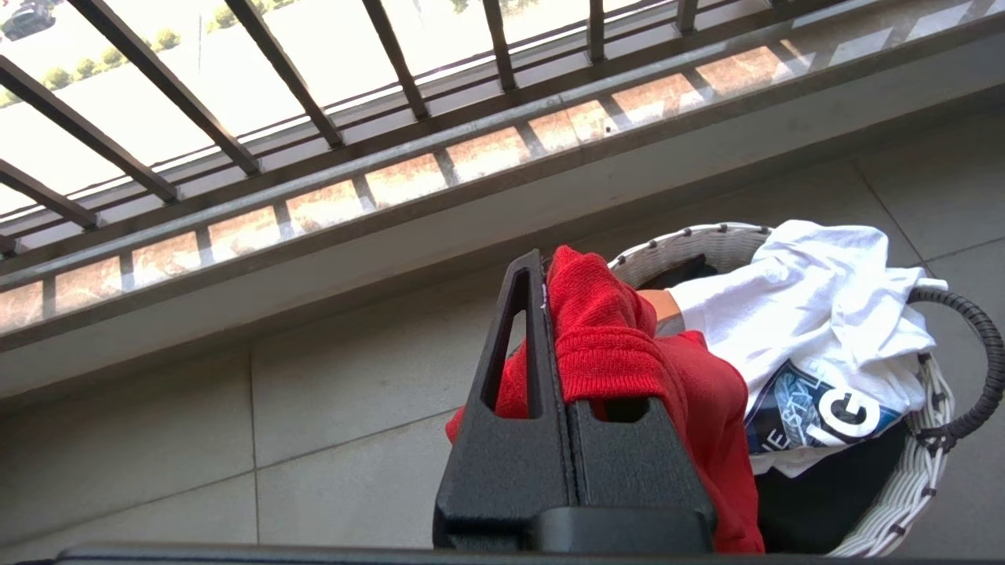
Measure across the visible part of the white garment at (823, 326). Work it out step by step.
True size: about 21.8 cm
Opposite edges: (775, 230), (878, 433)
Size in pixels = sqrt((878 - 775)^2 + (433 - 230)^2) = 228 px
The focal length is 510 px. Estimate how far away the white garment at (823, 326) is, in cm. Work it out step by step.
Depth = focal length * true size / size in pixels = 510 * 21.8 / 228 = 48.8 cm
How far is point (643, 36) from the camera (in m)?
0.722
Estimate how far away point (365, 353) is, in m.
0.969
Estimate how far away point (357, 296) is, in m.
0.968
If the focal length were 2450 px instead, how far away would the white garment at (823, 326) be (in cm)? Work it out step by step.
Depth = focal length * true size / size in pixels = 2450 * 21.8 / 228 = 234.3 cm
